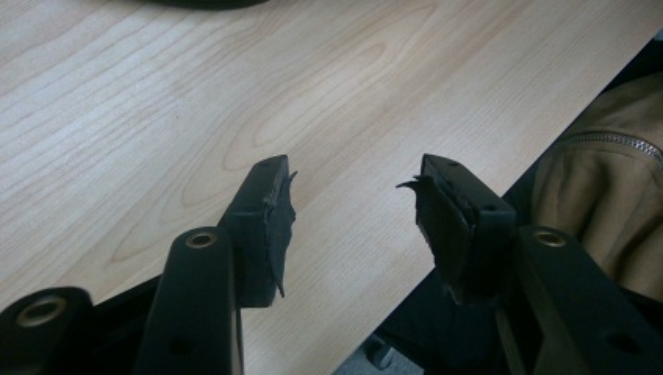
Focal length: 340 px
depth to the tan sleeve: 25 cm
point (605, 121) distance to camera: 26 cm
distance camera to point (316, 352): 19 cm
